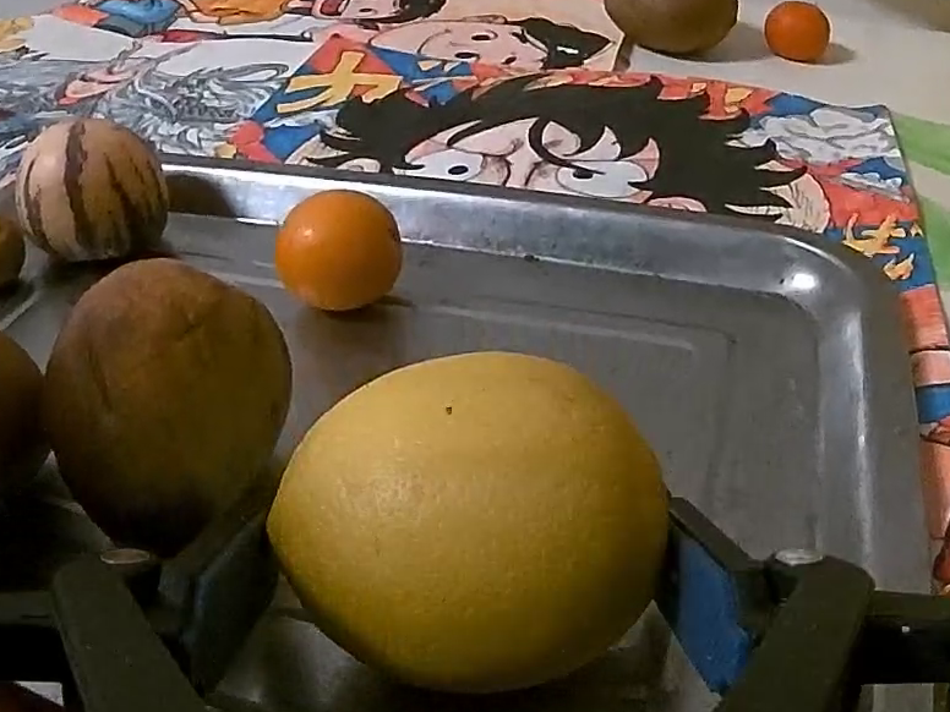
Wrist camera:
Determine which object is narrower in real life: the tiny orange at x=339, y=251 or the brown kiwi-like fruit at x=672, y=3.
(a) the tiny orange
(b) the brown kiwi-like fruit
(a)
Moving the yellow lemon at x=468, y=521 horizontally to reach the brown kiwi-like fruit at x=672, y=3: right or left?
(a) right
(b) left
(a)
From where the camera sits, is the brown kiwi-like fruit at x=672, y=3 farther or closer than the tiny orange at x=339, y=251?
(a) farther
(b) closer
(a)
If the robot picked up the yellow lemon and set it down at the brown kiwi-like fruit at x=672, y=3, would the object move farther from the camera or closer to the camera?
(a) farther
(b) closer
(a)
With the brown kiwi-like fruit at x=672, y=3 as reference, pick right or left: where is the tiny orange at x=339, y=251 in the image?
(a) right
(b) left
(b)
